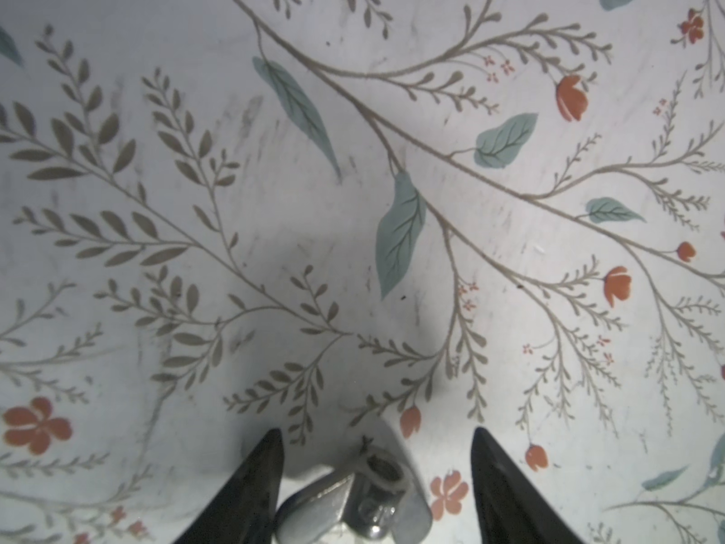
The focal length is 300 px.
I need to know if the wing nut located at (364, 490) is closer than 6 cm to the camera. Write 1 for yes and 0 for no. 0
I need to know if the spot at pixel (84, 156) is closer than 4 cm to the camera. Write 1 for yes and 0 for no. 0
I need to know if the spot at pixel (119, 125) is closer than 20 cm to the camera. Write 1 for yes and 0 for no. 1
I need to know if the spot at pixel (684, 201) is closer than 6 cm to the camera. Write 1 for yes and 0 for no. 0
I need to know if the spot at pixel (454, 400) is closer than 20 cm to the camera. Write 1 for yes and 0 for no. 1
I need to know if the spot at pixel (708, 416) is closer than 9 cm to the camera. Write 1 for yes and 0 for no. 0
